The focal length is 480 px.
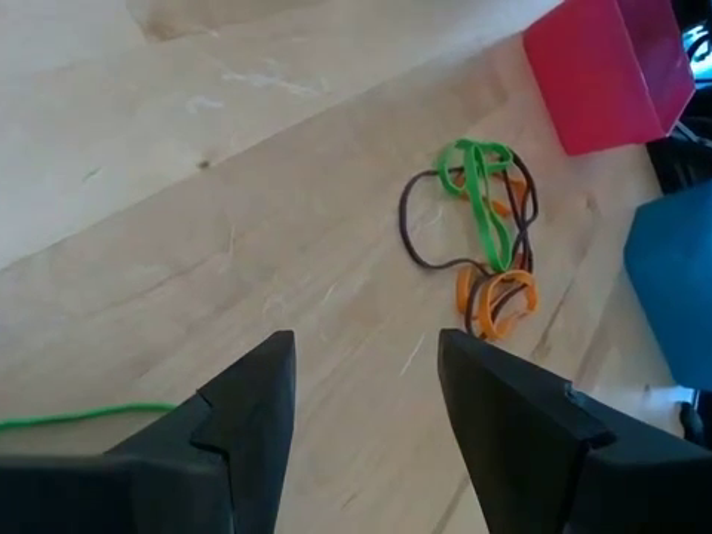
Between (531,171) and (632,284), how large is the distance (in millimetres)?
187

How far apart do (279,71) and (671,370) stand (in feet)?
1.59

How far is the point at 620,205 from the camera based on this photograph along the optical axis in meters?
0.48

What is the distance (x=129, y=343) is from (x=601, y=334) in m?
0.36

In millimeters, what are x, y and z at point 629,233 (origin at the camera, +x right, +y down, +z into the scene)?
(263, -32, 481)

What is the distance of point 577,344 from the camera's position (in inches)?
14.17

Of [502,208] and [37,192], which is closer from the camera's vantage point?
[37,192]

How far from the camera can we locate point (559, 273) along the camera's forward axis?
360mm

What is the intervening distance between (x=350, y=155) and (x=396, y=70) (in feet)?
0.23

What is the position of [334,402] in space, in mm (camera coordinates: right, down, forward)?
(-9, 55, 195)

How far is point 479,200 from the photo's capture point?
0.922 feet

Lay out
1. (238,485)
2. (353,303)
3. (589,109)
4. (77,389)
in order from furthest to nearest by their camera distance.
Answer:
(589,109)
(353,303)
(77,389)
(238,485)

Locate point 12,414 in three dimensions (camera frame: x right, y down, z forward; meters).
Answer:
(-0.090, 0.039, 0.119)

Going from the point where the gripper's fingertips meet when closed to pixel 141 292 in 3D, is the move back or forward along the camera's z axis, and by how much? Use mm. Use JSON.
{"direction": "forward", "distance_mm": 38}

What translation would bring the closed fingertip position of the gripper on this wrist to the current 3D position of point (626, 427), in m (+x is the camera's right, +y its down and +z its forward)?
(0.034, 0.001, -0.045)

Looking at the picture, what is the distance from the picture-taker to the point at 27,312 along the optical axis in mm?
125

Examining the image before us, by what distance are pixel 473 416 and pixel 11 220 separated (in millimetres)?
129

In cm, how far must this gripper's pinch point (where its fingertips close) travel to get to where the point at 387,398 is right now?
11.4

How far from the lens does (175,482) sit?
0.04 metres

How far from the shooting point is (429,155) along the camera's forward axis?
0.889 feet

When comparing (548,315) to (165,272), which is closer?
(165,272)

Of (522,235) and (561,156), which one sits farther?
(561,156)

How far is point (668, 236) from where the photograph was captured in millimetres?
446

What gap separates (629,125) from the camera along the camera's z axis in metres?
0.37

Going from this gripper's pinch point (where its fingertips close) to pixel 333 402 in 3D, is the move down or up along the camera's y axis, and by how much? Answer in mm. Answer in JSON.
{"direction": "down", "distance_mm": 35}

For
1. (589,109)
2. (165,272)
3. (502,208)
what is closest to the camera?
(165,272)
